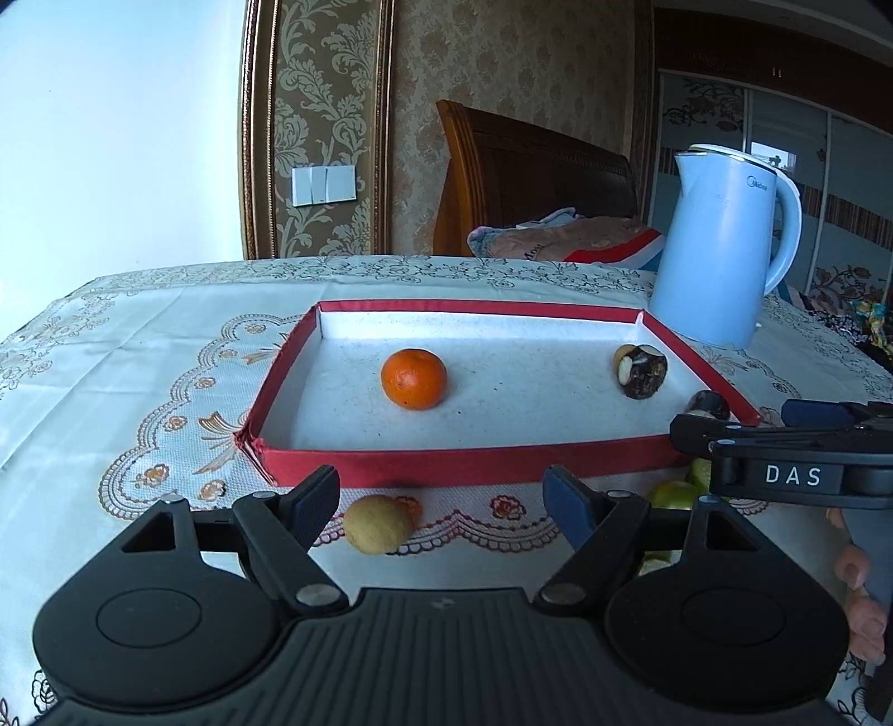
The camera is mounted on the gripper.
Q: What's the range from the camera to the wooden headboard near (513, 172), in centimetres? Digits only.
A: 132.8
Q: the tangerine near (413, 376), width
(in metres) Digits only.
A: 0.043
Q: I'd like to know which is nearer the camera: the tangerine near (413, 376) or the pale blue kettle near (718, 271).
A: tangerine
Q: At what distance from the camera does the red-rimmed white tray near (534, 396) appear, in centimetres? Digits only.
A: 30.0
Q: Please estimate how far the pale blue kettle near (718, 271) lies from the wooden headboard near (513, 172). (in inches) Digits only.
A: 43.3
